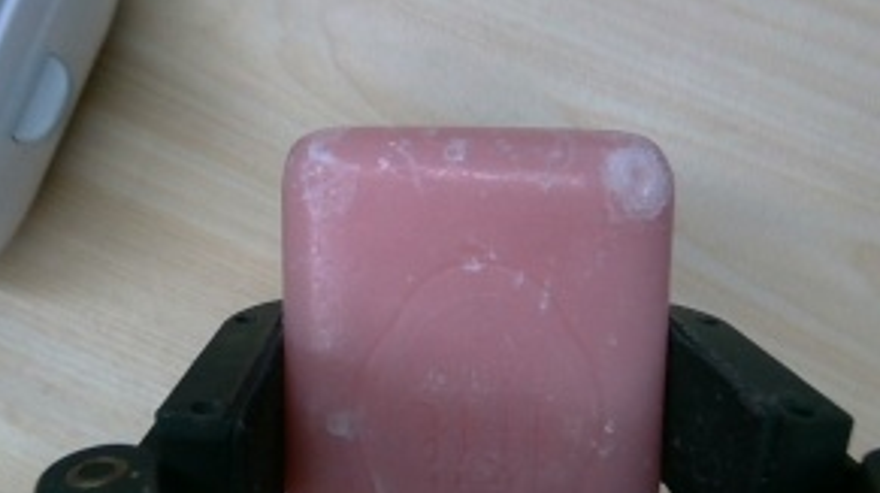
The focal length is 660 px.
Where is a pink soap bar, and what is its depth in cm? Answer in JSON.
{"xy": [476, 240], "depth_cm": 8.1}
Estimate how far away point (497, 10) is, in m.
0.179
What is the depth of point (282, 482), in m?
0.087
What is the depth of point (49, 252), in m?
0.184
